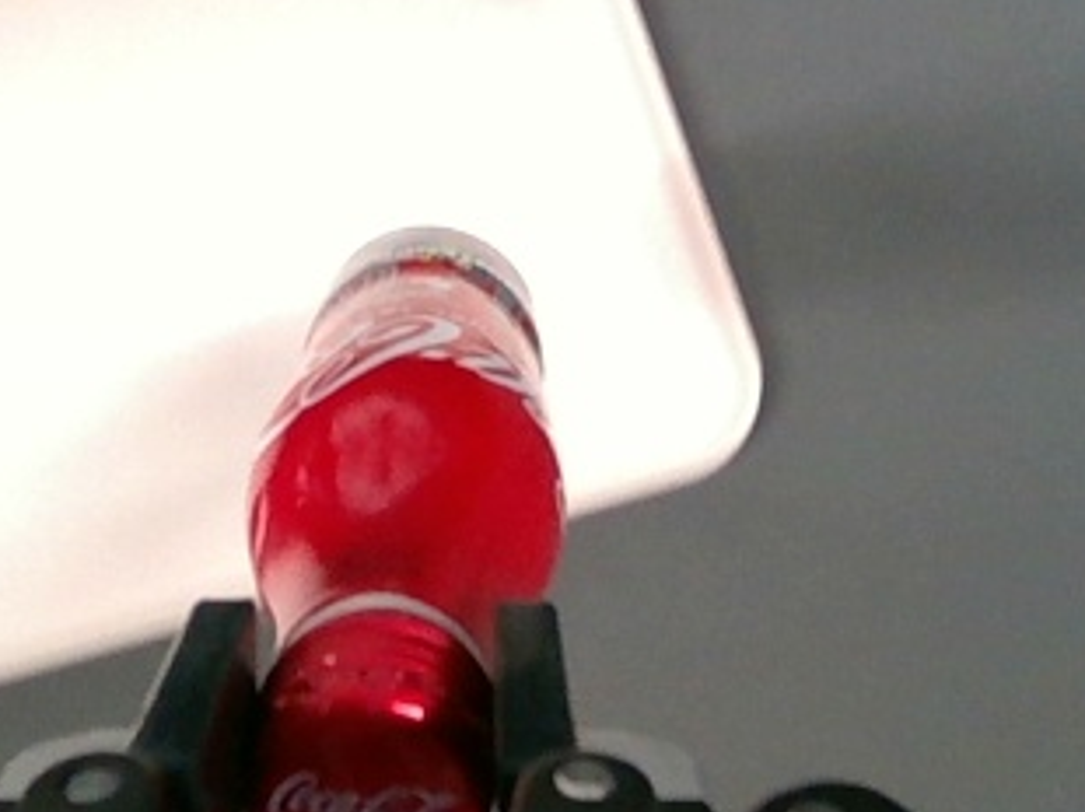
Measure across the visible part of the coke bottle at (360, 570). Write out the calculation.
Real size ~ 4.0 cm
Edge pixels: (253, 570), (554, 570)
Size in pixels = 554 - 253 = 301 px
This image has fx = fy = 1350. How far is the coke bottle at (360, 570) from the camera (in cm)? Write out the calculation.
Depth = focal length * real size / size in pixels = 1350 * 4.0 / 301 = 17.9 cm
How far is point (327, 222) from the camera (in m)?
0.464
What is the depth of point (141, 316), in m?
0.480
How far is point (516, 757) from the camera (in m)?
0.116
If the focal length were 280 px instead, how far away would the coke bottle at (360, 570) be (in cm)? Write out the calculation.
Depth = focal length * real size / size in pixels = 280 * 4.0 / 301 = 3.7 cm
